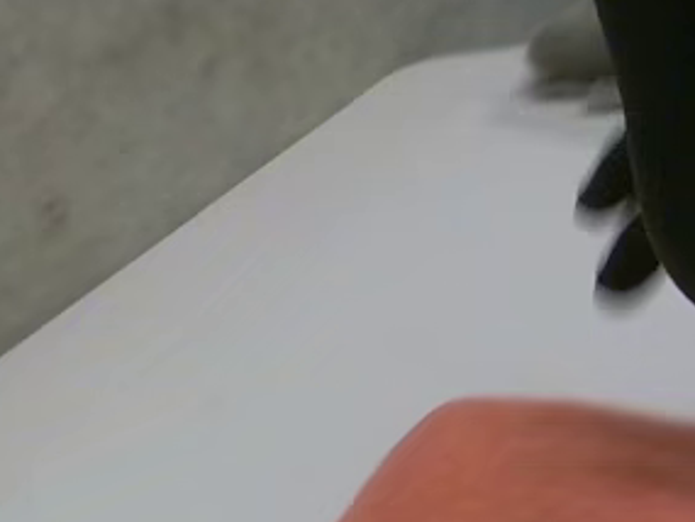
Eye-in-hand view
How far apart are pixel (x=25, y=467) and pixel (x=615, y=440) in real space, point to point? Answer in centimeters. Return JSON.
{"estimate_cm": 33.8}
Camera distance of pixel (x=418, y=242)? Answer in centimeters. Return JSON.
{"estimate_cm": 62.5}
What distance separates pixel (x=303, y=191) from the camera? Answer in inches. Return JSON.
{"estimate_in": 31.2}
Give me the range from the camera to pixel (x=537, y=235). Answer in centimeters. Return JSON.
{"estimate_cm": 57.5}
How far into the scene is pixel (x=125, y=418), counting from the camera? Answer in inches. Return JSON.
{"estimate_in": 21.8}
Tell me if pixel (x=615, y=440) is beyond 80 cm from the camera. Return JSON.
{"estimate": false}
